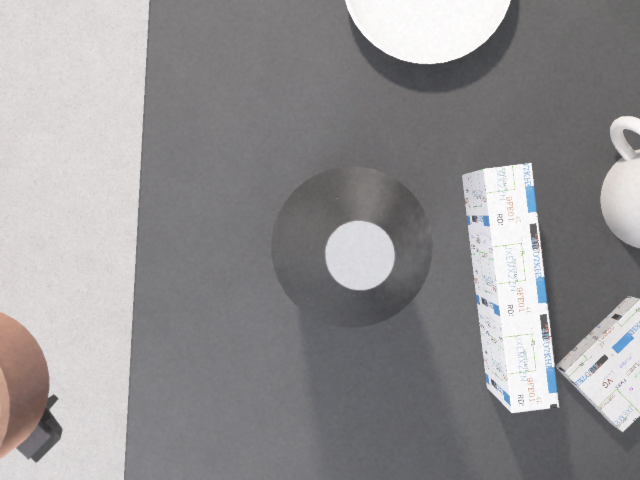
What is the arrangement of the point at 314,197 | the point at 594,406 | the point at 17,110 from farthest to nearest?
1. the point at 17,110
2. the point at 594,406
3. the point at 314,197

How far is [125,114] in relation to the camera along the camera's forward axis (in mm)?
1554

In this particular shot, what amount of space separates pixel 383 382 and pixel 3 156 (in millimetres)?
1224

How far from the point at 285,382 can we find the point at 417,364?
0.381ft

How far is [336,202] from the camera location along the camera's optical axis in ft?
1.170

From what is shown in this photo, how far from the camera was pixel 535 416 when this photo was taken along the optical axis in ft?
2.068

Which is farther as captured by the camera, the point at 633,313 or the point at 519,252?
the point at 633,313

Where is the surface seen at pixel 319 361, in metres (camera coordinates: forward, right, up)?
(0.628, 0.000, -0.106)

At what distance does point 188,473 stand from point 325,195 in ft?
1.208

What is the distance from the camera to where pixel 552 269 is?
0.626 m

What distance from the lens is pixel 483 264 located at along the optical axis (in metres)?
0.581

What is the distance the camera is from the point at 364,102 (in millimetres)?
620

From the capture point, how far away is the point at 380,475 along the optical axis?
24.89 inches

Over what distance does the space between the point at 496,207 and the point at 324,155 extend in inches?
6.28

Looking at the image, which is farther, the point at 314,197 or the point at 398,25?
the point at 398,25

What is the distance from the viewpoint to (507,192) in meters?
0.541

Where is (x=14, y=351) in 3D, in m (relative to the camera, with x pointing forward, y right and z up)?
(0.330, -0.140, -0.051)
